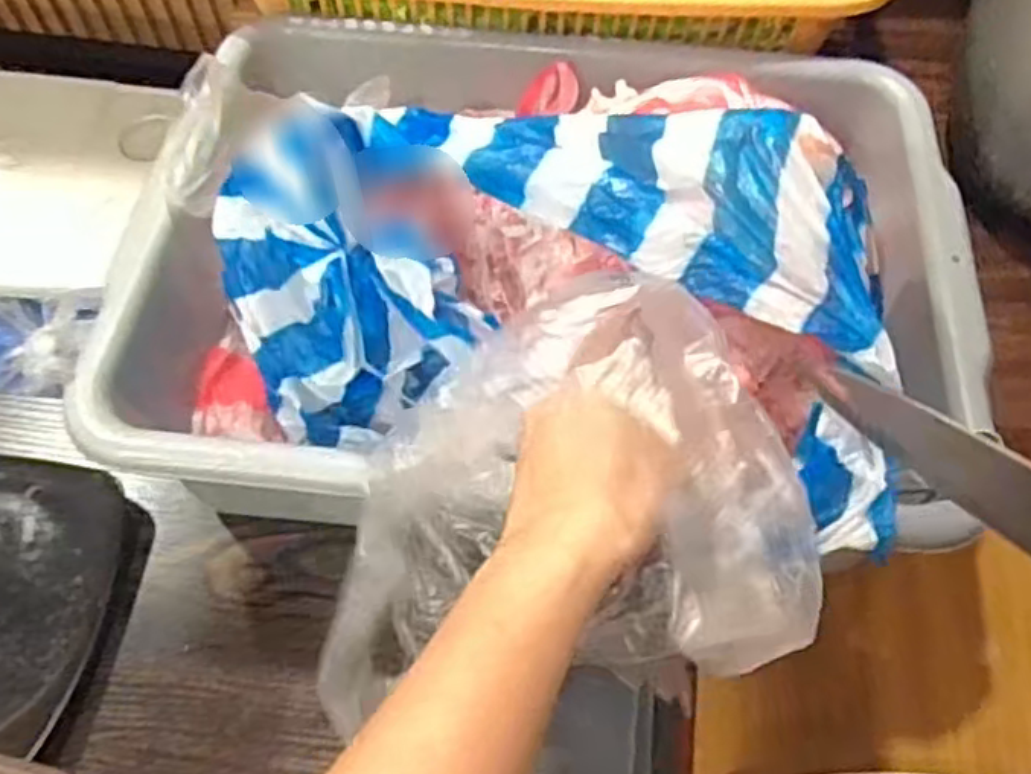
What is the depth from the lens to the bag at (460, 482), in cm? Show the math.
Edge pixels: (337, 600), (823, 600)
Actual size across the view ≈ 21.4 cm
Apparent size = 823 − 337 = 486 px
Focal length ≈ 930 px
Depth = focal length × actual size / apparent size = 930 × 21.4 / 486 = 41.0 cm
